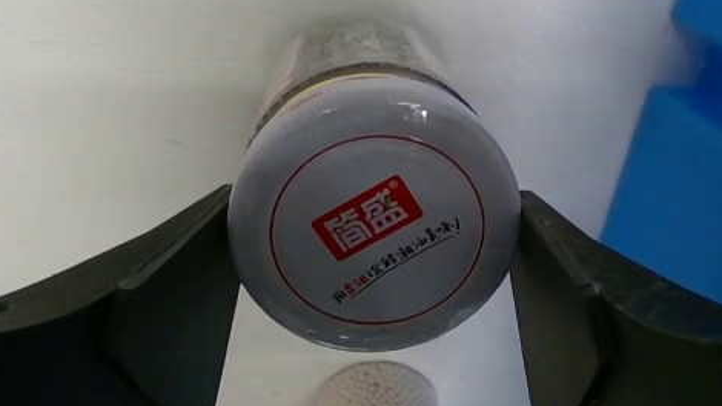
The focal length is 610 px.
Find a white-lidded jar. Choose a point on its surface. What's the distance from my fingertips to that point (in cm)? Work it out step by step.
Where the fingertips would meet: pixel (376, 203), depth ≈ 14.9 cm
White-lidded jar: pixel (374, 202), depth ≈ 12.1 cm
Forward = object depth - fingertip depth = 12.1 - 14.9 = -2.8 cm
Right of the fingertips ≈ 0.0 cm
Down from the fingertips ≈ -0.3 cm
Distance = √(forward² + right² + down²) = √((-2.8)² + 0.0² + (-0.3)²) = 2.8 cm
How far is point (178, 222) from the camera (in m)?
0.117
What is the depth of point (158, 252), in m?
0.100
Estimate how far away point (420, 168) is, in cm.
11.9
